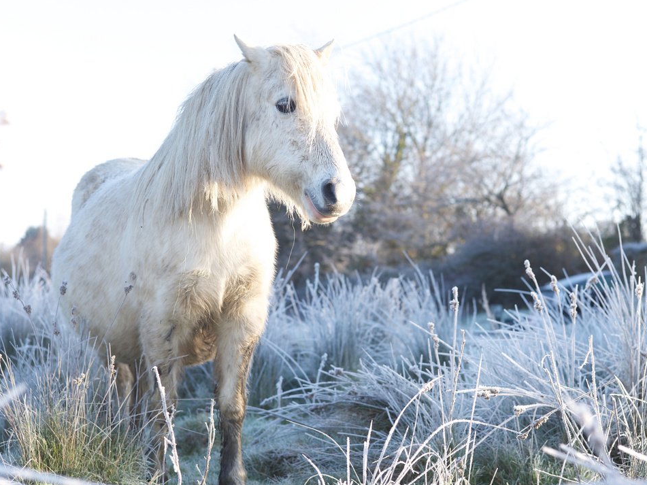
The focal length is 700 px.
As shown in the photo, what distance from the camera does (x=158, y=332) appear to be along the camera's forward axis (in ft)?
10.4

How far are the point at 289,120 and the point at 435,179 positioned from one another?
1471 centimetres

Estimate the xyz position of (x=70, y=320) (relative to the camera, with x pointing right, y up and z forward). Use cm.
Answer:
(-120, -37, 335)

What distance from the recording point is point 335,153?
286 centimetres

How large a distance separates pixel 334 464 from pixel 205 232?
4.46 feet

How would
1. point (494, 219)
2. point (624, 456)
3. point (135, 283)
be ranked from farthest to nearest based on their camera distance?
1. point (494, 219)
2. point (135, 283)
3. point (624, 456)

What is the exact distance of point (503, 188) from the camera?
60.5 ft

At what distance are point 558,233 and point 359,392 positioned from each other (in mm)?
7788

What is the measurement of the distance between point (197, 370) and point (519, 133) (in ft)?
48.4

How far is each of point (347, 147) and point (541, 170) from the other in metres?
5.38

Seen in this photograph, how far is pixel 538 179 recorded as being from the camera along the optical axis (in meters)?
18.3

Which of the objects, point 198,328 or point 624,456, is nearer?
point 624,456

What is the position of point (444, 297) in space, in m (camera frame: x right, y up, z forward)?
(1.58, -0.72, 9.14)

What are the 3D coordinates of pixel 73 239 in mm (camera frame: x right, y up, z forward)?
(-1466, 16, 4130)

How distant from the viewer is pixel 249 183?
3234 mm

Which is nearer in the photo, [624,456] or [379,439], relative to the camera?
[624,456]

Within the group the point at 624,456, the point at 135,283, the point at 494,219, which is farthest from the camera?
the point at 494,219

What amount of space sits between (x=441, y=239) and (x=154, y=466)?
14.2 metres

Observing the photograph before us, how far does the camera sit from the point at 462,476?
245 cm

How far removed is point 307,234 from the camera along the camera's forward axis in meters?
14.9

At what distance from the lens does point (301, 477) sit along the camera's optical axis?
350 centimetres

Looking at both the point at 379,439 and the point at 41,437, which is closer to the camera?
the point at 41,437

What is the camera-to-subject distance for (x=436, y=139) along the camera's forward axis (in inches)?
712
